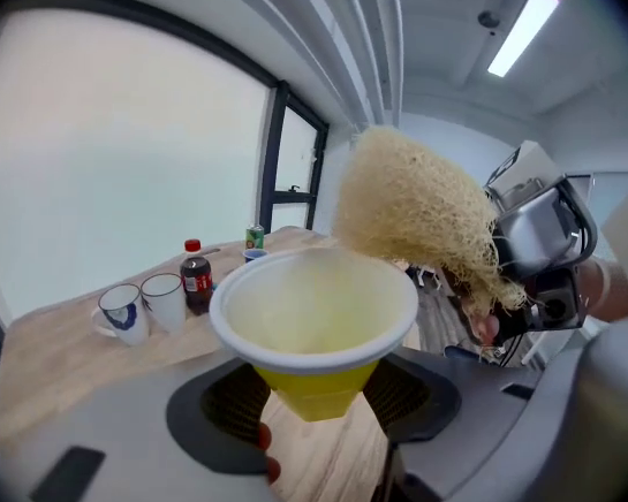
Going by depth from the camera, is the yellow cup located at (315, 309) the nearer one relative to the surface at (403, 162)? no
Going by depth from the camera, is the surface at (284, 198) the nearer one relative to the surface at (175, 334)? no
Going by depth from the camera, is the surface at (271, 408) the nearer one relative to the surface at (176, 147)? yes
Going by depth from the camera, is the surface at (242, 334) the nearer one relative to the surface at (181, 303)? yes
